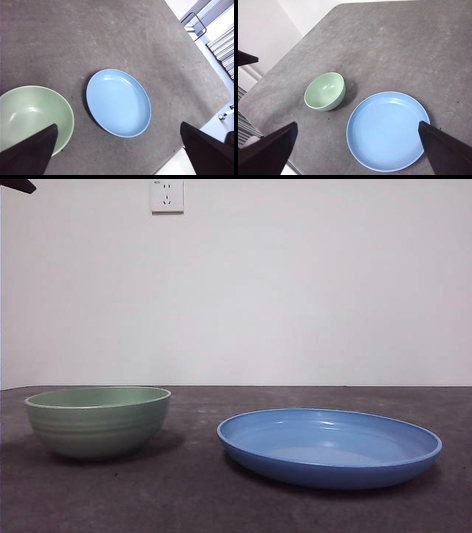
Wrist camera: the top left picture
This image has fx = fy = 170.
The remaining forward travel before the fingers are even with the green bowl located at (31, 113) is 20 centimeters.
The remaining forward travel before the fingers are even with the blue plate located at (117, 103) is 32 centimeters.
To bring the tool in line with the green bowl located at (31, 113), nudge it left.
